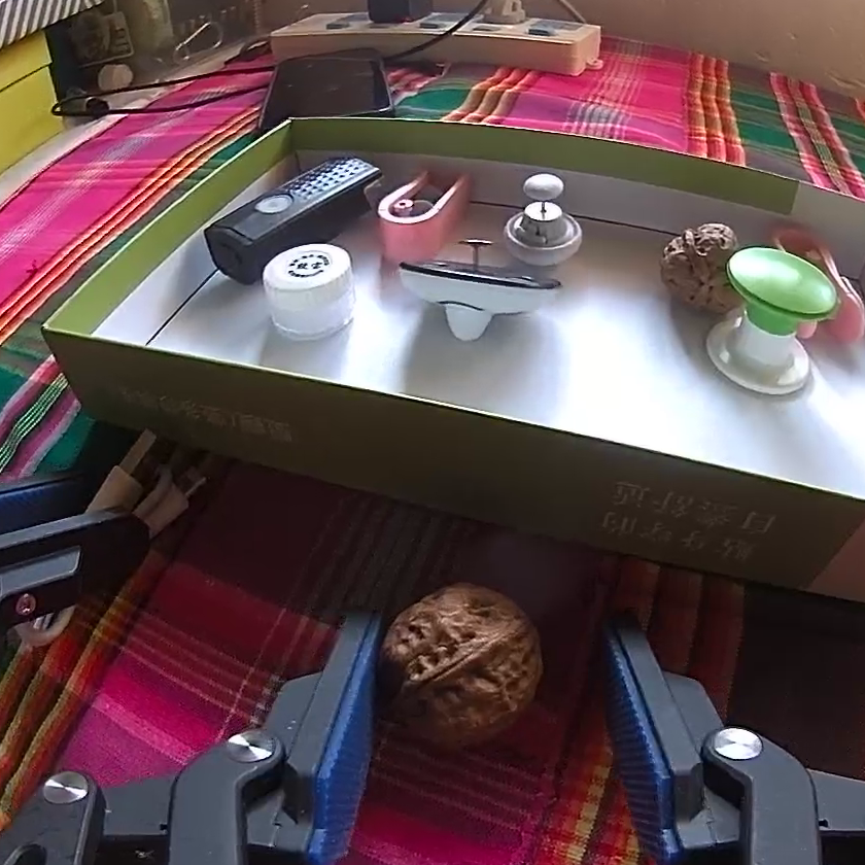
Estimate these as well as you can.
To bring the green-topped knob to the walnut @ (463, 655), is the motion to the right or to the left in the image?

Left

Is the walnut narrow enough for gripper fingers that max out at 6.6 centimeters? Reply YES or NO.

YES

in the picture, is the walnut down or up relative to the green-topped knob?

Down

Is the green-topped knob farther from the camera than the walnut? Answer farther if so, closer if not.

Farther

